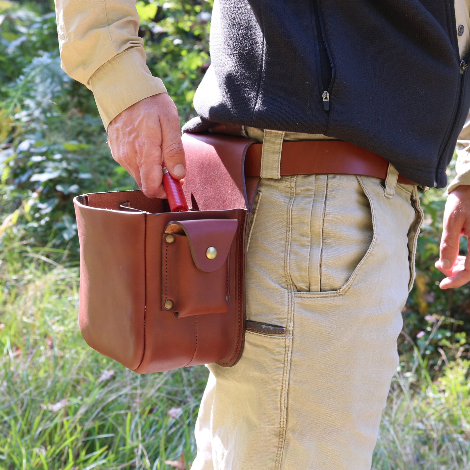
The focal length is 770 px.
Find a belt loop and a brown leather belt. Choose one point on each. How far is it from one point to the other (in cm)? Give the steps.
Belt loop: at (271, 154), depth ≈ 86.6 cm
Brown leather belt: at (322, 160), depth ≈ 85.8 cm
Gap across the image ≈ 5.7 cm
Depth gap = 86.6 − 85.8 = 0.8 cm
Distance = √(gap across the image² + depth gap²) = √(5.7² + 0.8²) = 5.8 cm
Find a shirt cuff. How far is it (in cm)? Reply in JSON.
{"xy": [123, 84], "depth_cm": 86.5}
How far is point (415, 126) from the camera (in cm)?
87.8
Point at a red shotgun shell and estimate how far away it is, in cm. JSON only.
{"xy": [174, 192], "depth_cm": 87.0}
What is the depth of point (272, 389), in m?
0.855
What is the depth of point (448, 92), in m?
0.885
